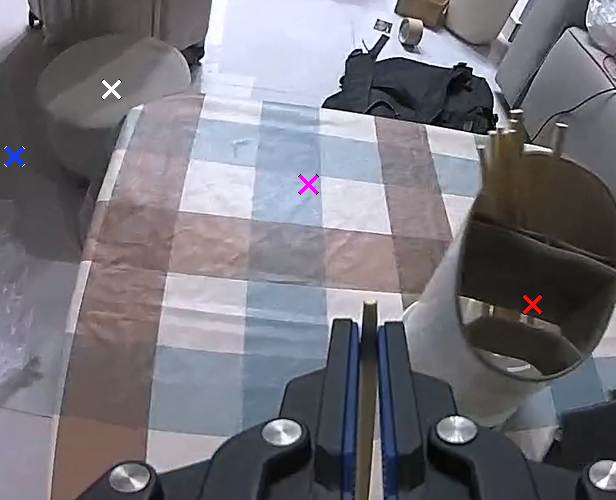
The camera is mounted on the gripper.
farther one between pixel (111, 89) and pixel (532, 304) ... Pixel (111, 89)
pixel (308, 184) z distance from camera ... 46.2 cm
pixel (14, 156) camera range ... 82.5 cm
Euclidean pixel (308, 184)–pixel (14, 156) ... 69.4 cm
